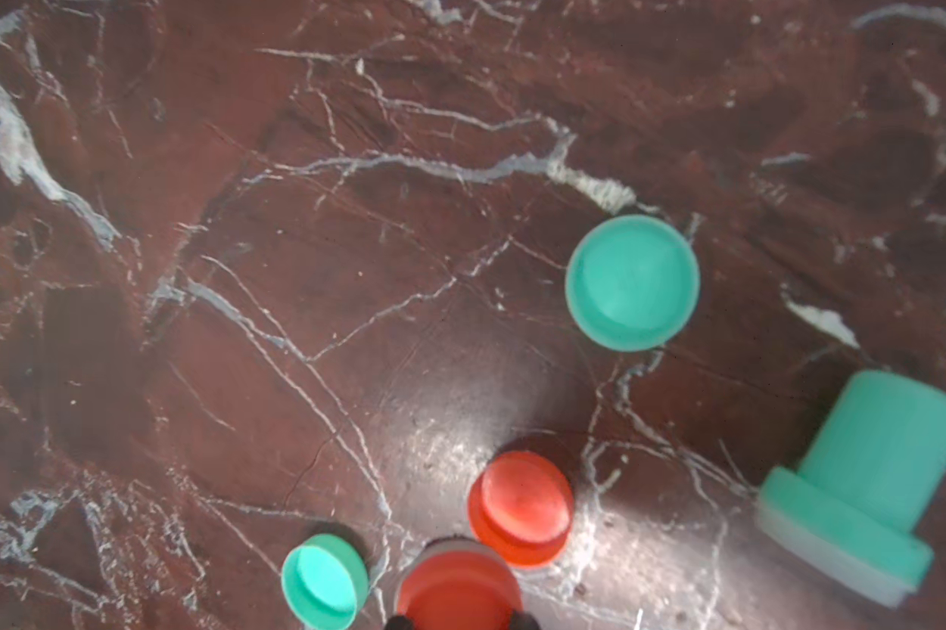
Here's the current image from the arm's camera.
Tell me how wide the teal cap at x=633, y=276 is.
Roughly 2.7 centimeters.
Checking: how far is the teal cap at x=633, y=276 from my camera right now?
Roughly 11.1 centimeters.
